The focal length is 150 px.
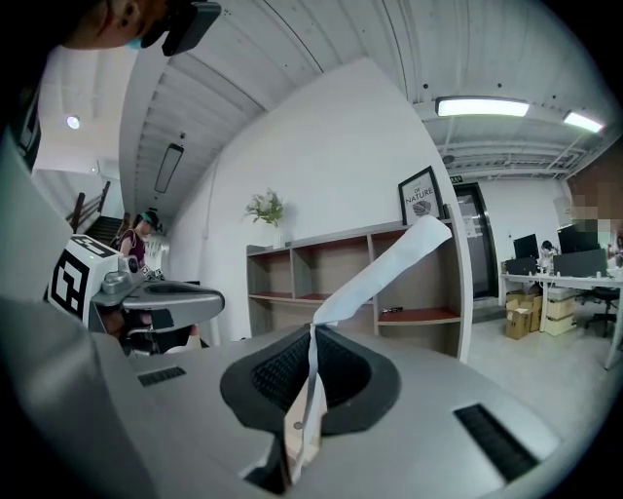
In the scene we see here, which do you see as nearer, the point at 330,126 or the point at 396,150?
the point at 396,150

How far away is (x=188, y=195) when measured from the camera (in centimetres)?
232.4

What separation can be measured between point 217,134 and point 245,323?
227.9 cm

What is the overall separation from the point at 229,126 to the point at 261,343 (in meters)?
2.353

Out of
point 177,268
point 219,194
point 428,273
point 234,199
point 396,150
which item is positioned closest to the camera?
point 428,273

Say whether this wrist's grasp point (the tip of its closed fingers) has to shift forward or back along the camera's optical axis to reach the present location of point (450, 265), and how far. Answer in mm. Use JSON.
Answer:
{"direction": "forward", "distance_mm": 273}

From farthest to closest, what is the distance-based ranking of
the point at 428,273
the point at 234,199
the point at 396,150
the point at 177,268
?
the point at 177,268 → the point at 234,199 → the point at 396,150 → the point at 428,273

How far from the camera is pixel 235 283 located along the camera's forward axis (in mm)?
1051

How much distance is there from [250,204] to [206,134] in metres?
1.858

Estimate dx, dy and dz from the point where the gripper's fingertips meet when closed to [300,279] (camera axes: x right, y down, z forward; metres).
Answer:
(-0.054, 0.071, 0.530)

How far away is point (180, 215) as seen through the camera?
249.1 cm

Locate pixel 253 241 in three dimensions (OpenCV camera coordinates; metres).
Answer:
(-0.418, -0.067, 0.970)

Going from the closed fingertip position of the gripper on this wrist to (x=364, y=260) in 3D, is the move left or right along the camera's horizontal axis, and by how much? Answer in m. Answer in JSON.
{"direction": "right", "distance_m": 0.213}

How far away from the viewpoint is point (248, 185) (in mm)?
1090

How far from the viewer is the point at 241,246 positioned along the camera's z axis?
1039 mm

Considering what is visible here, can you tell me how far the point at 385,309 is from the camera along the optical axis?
51.1 cm

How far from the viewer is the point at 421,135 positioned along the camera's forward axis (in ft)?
1.596

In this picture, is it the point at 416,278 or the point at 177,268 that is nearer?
the point at 416,278

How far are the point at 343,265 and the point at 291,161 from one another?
74.1cm

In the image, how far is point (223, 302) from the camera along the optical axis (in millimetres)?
157

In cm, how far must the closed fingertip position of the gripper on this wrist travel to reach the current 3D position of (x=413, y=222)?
53.2

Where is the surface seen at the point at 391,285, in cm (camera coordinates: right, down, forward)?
(29.5, 13.0, 51.8)

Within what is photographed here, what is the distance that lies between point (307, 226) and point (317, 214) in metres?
0.082

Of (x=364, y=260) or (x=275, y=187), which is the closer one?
(x=364, y=260)

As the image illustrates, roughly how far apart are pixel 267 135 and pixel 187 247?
2.006 m

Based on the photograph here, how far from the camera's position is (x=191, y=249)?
1.747 metres

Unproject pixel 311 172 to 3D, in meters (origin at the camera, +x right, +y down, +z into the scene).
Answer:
(-0.019, -0.446, 0.775)
